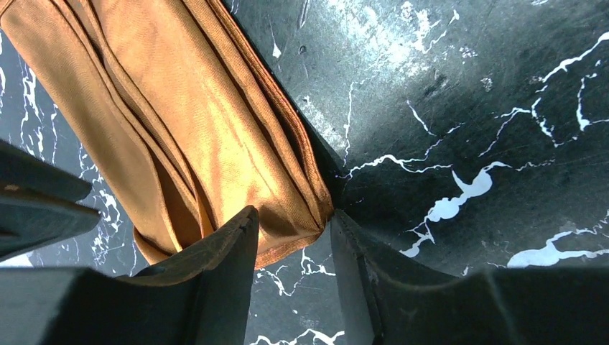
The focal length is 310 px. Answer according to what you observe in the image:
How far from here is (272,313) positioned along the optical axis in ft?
0.680

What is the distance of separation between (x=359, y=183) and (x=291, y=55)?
0.208 feet

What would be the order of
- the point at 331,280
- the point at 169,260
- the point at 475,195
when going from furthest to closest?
1. the point at 331,280
2. the point at 475,195
3. the point at 169,260

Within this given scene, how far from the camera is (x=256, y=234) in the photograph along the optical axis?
0.130 metres

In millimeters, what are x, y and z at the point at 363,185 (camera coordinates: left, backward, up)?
(-29, -138, -5)

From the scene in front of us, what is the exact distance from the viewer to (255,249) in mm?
131

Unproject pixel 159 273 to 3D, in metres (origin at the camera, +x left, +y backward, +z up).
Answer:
(0.032, -0.072, -0.023)

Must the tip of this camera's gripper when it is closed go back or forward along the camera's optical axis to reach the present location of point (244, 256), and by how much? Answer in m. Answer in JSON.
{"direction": "back", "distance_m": 0.045}

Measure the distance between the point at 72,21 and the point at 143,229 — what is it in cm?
14.3

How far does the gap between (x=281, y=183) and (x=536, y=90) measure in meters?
0.100

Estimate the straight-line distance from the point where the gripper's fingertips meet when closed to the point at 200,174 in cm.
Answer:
6.7

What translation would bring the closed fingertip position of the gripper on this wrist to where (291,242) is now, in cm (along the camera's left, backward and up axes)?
(0.1, -1.2, -1.7)

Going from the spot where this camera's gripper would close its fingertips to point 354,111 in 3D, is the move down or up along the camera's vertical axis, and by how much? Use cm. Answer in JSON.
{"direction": "up", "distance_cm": 4.4}

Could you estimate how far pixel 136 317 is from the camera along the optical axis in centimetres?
4.3

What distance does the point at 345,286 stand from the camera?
0.326 ft

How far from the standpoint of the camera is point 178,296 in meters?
0.049

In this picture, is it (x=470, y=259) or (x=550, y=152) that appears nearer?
(x=550, y=152)

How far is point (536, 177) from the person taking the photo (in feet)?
0.338

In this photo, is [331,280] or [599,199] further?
[331,280]

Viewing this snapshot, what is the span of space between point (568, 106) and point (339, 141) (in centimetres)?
7.8

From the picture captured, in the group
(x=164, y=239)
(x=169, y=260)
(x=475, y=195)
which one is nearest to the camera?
(x=169, y=260)

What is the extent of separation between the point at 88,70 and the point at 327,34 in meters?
0.172

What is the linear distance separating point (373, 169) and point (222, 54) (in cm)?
8.7

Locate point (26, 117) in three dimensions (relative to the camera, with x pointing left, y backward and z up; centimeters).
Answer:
(28.0, -31.5, 6.0)

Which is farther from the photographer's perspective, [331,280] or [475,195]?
[331,280]

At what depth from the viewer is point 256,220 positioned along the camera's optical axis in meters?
0.133

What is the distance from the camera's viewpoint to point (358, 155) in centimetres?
13.5
